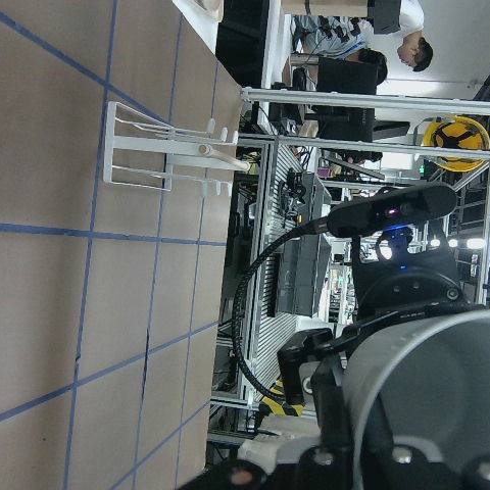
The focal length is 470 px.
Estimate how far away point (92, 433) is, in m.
0.820
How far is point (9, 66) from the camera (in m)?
0.555
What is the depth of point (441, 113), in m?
2.034
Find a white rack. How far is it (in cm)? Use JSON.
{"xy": [185, 147], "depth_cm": 76.9}
